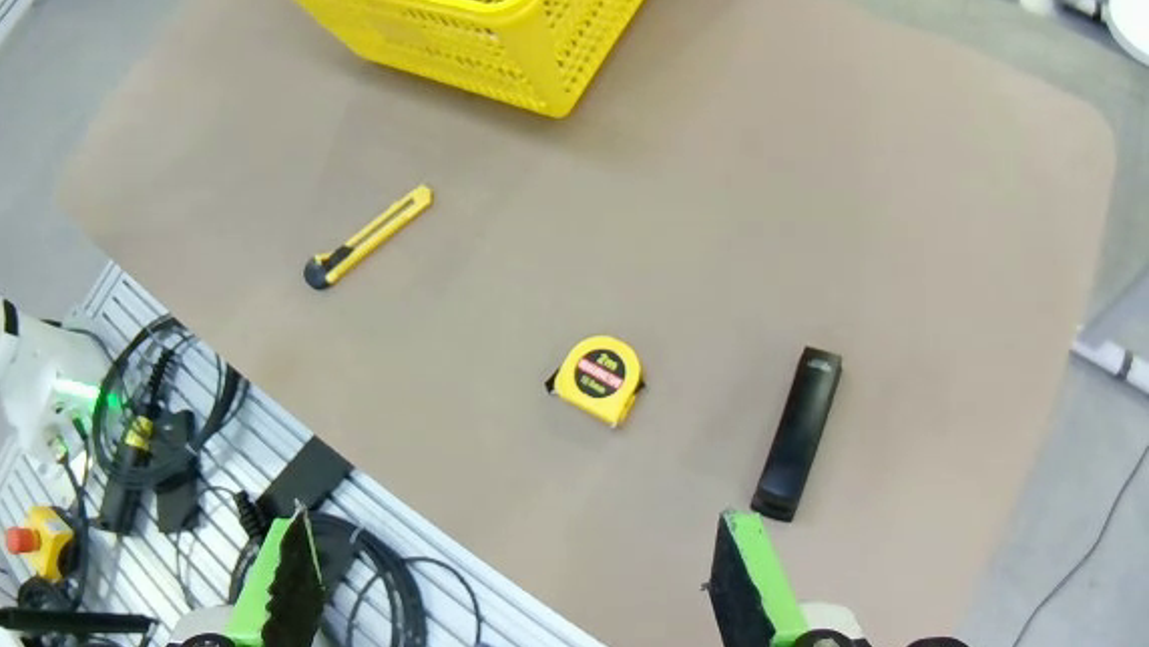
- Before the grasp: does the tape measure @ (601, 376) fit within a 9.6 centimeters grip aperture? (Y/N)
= Y
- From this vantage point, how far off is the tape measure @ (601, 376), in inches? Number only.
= 21
